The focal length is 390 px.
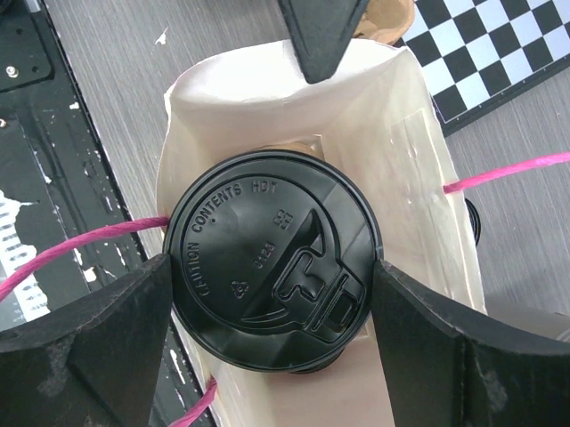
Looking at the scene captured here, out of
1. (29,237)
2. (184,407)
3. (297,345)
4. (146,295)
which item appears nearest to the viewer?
(146,295)

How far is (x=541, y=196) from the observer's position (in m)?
0.511

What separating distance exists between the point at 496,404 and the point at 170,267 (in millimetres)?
108

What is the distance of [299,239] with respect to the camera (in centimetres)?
14.4

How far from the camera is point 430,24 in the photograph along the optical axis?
46.1 centimetres

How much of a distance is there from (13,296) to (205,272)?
0.348 m

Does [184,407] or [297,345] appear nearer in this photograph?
[297,345]

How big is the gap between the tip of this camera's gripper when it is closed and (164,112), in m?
0.325

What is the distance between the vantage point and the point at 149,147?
414mm

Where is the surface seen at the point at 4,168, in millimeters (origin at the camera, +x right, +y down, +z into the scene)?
(-285, -46, 383)

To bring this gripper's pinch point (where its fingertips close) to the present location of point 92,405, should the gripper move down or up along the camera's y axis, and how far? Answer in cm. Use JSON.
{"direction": "down", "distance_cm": 2.1}

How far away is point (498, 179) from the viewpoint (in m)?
0.498

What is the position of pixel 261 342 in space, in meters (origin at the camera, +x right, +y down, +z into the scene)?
(-0.009, 0.047, 0.140)

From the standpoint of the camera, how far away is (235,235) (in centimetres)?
14.5

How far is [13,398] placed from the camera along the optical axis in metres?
0.057

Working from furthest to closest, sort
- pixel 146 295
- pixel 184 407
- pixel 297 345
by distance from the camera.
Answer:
1. pixel 184 407
2. pixel 297 345
3. pixel 146 295

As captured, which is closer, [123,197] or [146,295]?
[146,295]

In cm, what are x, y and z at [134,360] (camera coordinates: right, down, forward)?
(-4.1, 4.0, 10.2)

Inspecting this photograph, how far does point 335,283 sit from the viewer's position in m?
0.142

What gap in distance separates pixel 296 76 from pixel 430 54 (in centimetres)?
34.8

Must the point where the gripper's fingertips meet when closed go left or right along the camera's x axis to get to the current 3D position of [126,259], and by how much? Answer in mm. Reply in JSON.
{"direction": "left", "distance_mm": 165}

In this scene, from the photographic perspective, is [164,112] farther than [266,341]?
Yes

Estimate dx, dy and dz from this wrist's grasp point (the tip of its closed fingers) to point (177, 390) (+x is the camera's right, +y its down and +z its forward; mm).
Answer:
(-112, 174, 265)

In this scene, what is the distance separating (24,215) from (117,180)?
3.82 inches

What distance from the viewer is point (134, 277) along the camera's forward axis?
11.5cm

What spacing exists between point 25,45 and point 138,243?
0.231 m

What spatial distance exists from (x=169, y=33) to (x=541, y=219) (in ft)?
1.697
